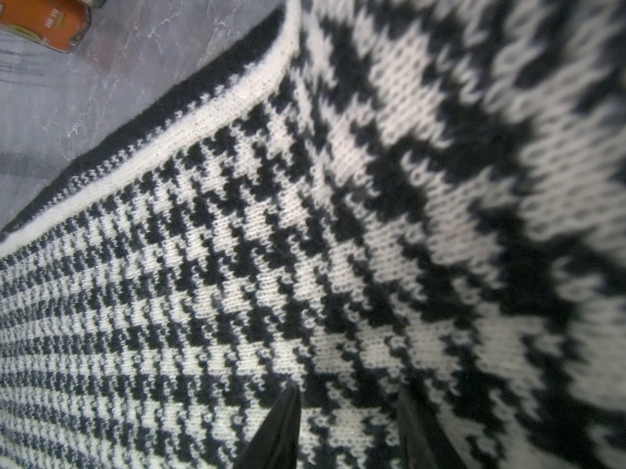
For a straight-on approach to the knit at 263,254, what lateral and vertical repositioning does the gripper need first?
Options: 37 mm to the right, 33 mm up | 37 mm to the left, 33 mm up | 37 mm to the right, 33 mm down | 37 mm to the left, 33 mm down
37 mm to the left, 33 mm up
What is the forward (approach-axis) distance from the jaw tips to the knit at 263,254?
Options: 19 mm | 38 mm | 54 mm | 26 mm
38 mm
